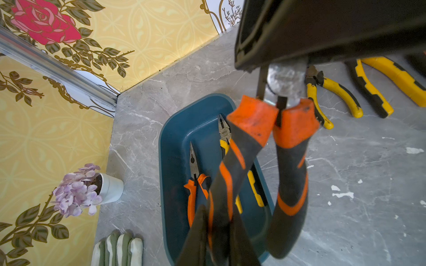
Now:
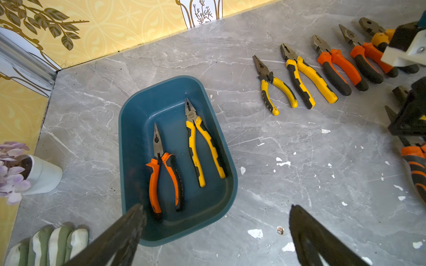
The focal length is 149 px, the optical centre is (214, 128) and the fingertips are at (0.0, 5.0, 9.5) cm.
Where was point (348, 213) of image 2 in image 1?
out of view
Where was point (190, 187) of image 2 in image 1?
[227, 213]
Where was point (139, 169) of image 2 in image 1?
[178, 189]
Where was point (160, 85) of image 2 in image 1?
[193, 105]
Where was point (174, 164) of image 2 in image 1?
[210, 187]
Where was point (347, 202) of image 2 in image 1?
out of view
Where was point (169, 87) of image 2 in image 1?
[202, 105]
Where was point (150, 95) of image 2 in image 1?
[185, 115]
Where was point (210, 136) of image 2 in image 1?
[245, 157]
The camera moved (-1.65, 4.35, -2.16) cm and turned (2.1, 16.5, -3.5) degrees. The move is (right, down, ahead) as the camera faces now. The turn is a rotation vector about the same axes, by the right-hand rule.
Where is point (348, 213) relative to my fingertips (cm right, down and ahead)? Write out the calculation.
Same point in image 1: out of view, so can't triangulate
Depth by eye ≈ 22.1 cm
Right of the camera ≈ 19.9 cm
Down from the camera ≈ 11.8 cm
Offset = (right, down, depth) − fingertips = (19.9, 11.8, 22.1) − (0.0, 5.0, 9.5) = (19.9, 6.8, 12.6) cm
Between the fingers? no
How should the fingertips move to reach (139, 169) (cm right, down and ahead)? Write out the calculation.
Same point in image 1: (178, 189)
Lens distortion: small
Corrected for the turn = (178, 189) rotated by (-2.1, -16.5, 3.5) degrees = (122, 200)
Shift in y = 200 − 169 = 31 px
Pixels from centre = 200 − 128 = 72 px
Depth = (focal length × move down − pixels from centre × move ahead) ÷ shift = (149 × 4.35 − 72 × (-2.16)) ÷ 31 = (648.15 − (-155.52)) ÷ 31 = 803.67 ÷ 31 = 25.9 cm
Right of the camera ≈ -13.0 cm
Down from the camera ≈ 6.7 cm
Offset = (right, down, depth) − fingertips = (-13.0, 6.7, 25.9) − (0.0, 5.0, 9.5) = (-13.0, 1.7, 16.4) cm
Between the fingers? no
